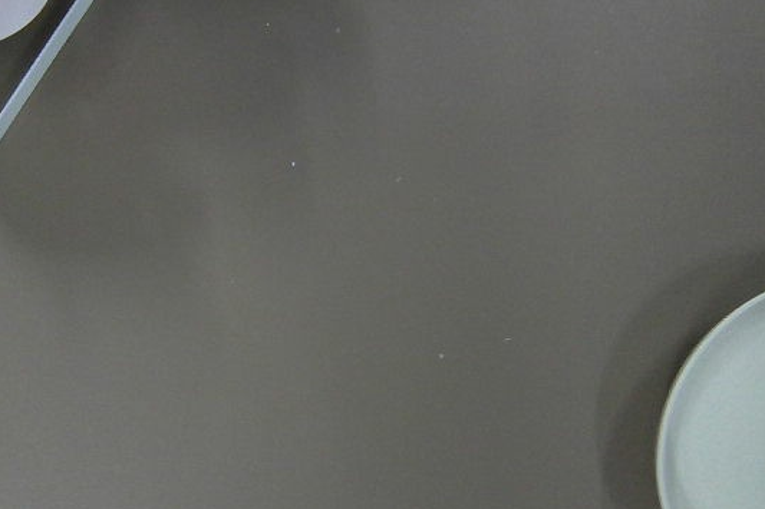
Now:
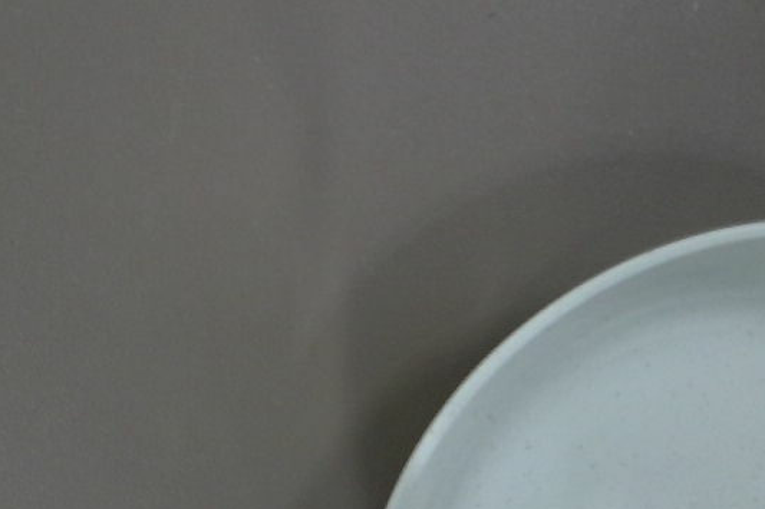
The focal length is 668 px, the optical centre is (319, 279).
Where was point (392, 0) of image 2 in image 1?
[650, 189]
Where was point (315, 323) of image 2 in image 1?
[639, 318]
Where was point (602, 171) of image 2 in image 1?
[746, 237]
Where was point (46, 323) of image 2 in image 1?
[539, 334]
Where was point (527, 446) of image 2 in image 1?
[740, 353]
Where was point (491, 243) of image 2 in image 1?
[706, 274]
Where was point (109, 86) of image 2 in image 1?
[551, 242]
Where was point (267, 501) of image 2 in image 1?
[631, 394]
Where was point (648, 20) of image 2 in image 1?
[753, 174]
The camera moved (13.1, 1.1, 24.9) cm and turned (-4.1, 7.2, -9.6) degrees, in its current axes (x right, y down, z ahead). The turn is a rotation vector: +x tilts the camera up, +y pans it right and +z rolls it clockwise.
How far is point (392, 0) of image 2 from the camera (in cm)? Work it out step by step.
Match in image 1: (650, 189)
Lens distortion: small
With the camera's turn undone = (650, 189) rotated by (4.1, -7.2, 9.6) degrees = (567, 194)
Parallax in y = 194 - 0 = 194 px
Pixels from centre = 194 - 279 = -85 px
Depth = (focal length * move down - pixels from centre * move ahead) / parallax = (668 * 1.1 - (-85) * 24.9) / 194 = (734.8 - (-2116.5)) / 194 = 2851.3 / 194 = 14.7 cm
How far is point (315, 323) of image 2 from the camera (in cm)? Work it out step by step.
Match in image 1: (639, 318)
Lens distortion: small
With the camera's turn undone = (639, 318) rotated by (4.1, -7.2, 9.6) degrees = (534, 313)
Parallax in x = 534 - 315 = 219 px
Pixels from centre = 534 - 319 = 215 px
Depth = (focal length * move right - pixels from centre * move ahead) / parallax = (668 * 13.1 - 215 * 24.9) / 219 = (8750.8 - 5353.5) / 219 = 3397.3 / 219 = 15.5 cm
